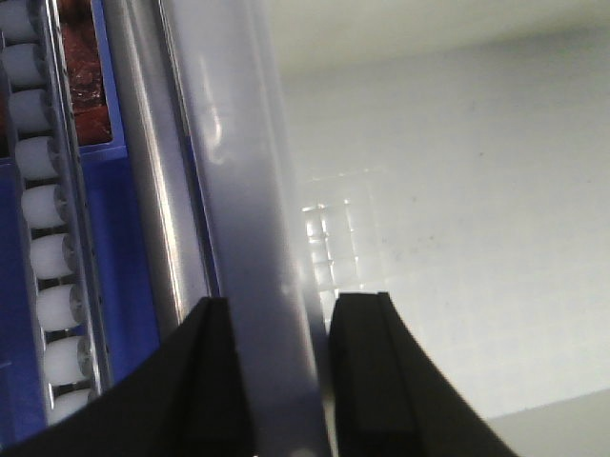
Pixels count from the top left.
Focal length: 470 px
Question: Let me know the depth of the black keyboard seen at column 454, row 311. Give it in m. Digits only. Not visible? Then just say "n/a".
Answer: n/a

Question: Do you have the rollers in sight?
Answer: Yes

